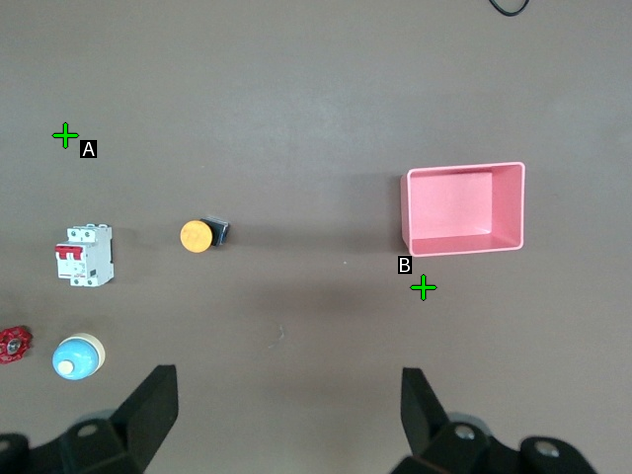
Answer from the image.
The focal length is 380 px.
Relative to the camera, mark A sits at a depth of 51.0 centimetres.
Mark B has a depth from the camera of 55.8 centimetres.
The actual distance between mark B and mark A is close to 53.9 centimetres.
